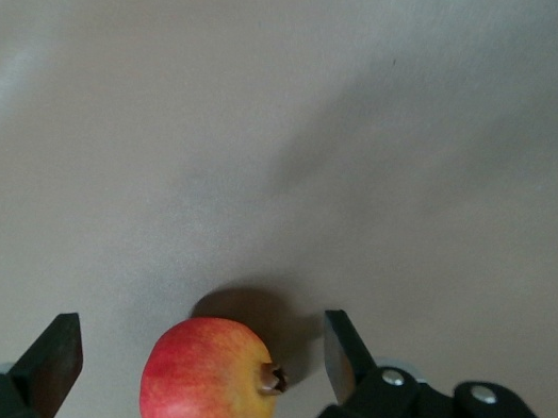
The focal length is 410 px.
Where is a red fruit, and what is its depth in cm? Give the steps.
Position in the image: (210, 372)
Edge pixels: (144, 370), (280, 370)
Apparent span = 280 - 144 = 136 px
Physical span: about 7.7 cm
Depth = focal length * physical span / apparent span = 410 * 7.7 / 136 = 23.2 cm
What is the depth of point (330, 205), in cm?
24.0
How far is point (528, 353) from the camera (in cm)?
21.9
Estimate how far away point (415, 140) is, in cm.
22.1
